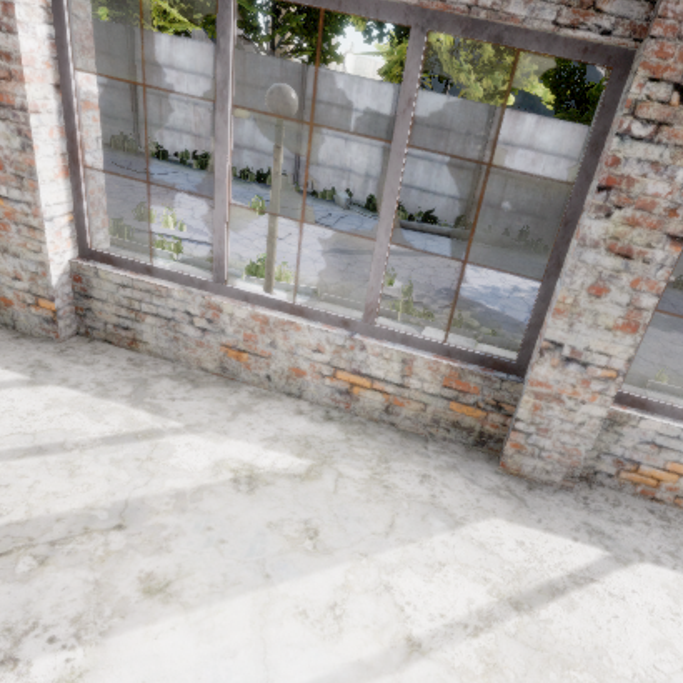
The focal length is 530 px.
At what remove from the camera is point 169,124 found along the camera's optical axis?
20.2 meters

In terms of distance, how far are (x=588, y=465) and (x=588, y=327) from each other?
1.26 meters

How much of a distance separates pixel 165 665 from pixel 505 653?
1682mm

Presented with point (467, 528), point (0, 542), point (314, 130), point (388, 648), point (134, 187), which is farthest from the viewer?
point (314, 130)

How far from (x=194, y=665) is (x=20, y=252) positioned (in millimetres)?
3697

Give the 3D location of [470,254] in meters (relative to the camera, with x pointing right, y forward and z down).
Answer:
(3.75, 15.16, -2.42)

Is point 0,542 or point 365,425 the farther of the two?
point 365,425

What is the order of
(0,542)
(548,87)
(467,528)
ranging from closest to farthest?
(0,542) → (467,528) → (548,87)

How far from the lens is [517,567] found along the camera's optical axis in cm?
315

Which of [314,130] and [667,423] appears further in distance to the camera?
[314,130]

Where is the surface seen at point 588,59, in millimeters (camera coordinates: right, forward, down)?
(1493, 3206, -1669)

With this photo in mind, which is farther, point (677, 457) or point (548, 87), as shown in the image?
point (548, 87)

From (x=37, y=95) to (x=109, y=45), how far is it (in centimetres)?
1823

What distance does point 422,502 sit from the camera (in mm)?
3613

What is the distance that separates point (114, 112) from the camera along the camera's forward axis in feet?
67.9

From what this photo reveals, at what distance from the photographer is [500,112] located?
16.5 meters

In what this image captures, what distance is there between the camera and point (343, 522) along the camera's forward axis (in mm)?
3358

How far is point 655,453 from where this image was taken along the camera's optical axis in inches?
148

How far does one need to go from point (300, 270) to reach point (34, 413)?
789 centimetres

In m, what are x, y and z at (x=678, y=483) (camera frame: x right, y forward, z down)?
(2.63, 3.79, 1.11)

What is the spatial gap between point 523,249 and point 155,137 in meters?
13.5

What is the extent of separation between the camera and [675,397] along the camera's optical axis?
851 centimetres

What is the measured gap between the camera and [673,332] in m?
11.7
